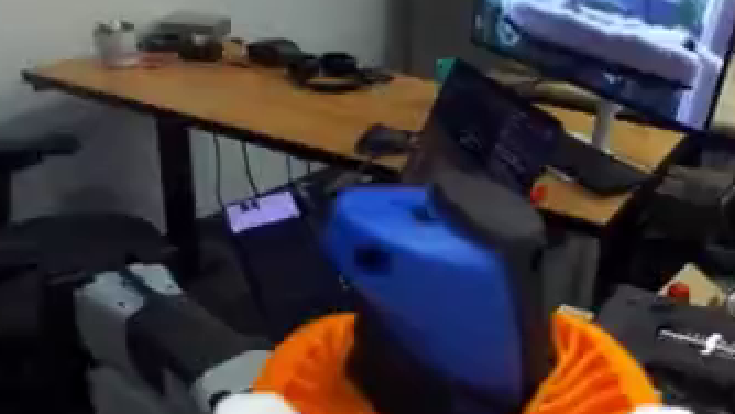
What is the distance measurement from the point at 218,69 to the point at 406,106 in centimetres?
60.1

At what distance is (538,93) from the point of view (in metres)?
2.19

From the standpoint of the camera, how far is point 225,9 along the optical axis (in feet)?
9.77

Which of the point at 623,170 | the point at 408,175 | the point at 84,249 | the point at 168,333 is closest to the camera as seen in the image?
the point at 168,333

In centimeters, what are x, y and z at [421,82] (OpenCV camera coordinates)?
(15.1, -34.2, 225.2)

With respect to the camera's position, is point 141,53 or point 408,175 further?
point 141,53

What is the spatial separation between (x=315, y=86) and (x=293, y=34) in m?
1.18

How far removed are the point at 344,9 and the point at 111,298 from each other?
3.10 meters

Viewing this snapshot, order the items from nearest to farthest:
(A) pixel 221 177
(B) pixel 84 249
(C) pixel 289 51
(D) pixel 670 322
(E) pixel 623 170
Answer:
(D) pixel 670 322 < (E) pixel 623 170 < (B) pixel 84 249 < (C) pixel 289 51 < (A) pixel 221 177

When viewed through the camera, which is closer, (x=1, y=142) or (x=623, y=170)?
(x=623, y=170)

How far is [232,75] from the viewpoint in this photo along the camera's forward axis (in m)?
2.27

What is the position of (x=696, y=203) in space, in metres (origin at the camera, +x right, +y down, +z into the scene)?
(1.122, -0.013, 2.674)

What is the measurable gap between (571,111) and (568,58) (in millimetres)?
435

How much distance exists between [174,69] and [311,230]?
1.31 metres

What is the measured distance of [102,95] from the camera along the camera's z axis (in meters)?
2.10

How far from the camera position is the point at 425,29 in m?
3.51

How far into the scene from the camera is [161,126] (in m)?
2.63

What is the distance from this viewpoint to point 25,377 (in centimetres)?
171.3

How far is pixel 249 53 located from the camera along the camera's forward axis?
2.38m

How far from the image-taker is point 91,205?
2.71 metres

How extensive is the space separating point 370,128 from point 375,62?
6.791 ft

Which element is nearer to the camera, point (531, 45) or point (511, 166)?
point (511, 166)

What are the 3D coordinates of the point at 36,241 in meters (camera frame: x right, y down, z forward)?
(-0.771, 0.084, 1.954)
